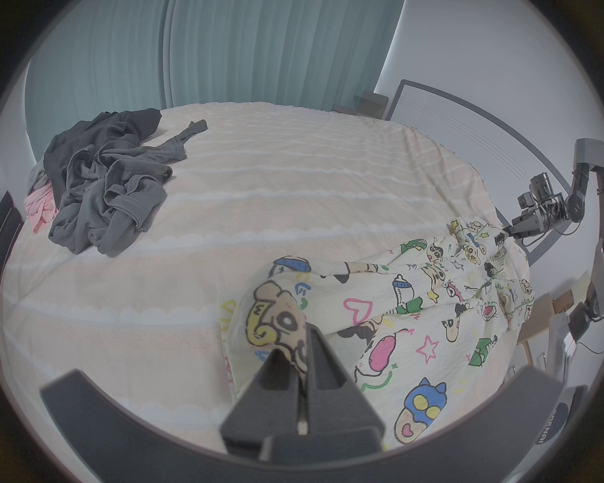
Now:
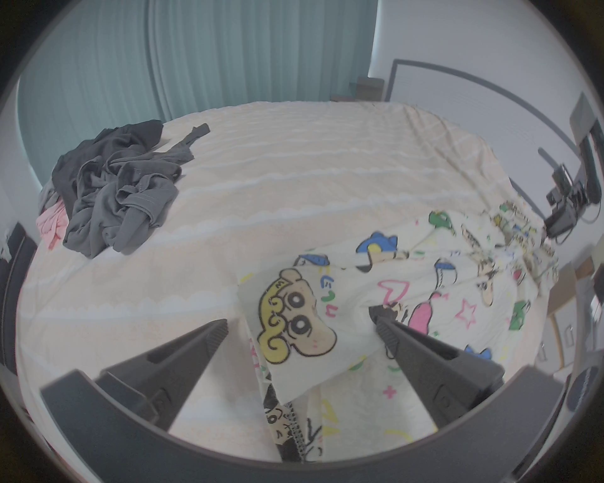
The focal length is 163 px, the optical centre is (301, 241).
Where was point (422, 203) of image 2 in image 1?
[403, 234]
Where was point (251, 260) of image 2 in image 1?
[231, 282]
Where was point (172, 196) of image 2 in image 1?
[160, 201]
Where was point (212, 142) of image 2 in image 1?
[207, 142]
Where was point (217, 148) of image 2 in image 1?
[211, 151]
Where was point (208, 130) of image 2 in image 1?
[205, 127]
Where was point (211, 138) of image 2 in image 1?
[207, 136]
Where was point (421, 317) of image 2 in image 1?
[384, 349]
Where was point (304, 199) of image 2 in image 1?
[289, 222]
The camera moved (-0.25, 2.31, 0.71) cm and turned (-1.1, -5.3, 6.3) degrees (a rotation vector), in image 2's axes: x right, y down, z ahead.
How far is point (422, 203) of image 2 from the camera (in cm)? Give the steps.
Match in image 1: (403, 234)
Lens distortion: too large to triangulate
Estimated depth ≈ 20.0 cm
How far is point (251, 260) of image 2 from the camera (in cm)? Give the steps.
Match in image 1: (231, 282)
Lens distortion: small
Corrected for the turn = (231, 282) rotated by (1.1, 5.3, -6.3) degrees = (253, 284)
Parallax in y = 284 - 260 = 24 px
Pixels from centre = 284 - 241 = 43 px
Depth = (focal length × move down - pixels from centre × move ahead) / parallax = (163 × 2.31 - 43 × 0.71) / 24 = (376.53 - 30.53) / 24 = 346 / 24 = 14.4 cm
